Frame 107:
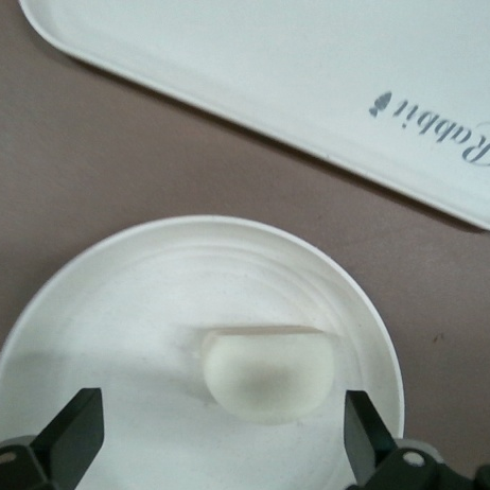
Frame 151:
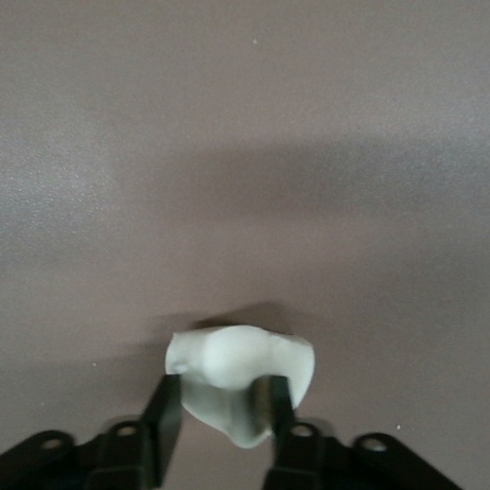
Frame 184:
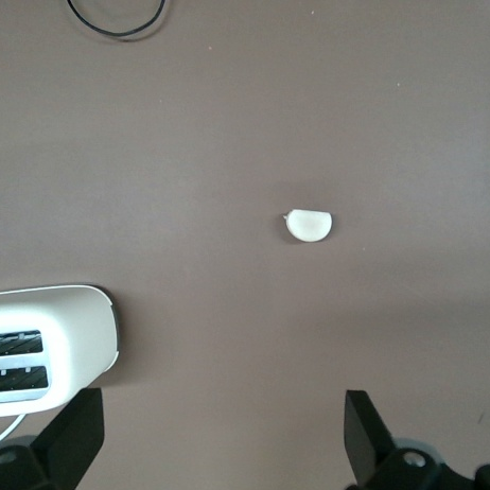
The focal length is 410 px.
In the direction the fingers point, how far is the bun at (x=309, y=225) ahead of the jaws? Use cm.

43.1 centimetres

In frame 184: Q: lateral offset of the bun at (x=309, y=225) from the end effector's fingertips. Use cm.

9.5 centimetres to the right

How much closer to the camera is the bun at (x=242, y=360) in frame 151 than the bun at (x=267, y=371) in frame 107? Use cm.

3.4 centimetres

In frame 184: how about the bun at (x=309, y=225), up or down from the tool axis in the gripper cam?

Up

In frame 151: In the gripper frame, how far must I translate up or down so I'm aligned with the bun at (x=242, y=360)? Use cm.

2.4 centimetres up

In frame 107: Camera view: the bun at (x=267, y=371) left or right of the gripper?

Right

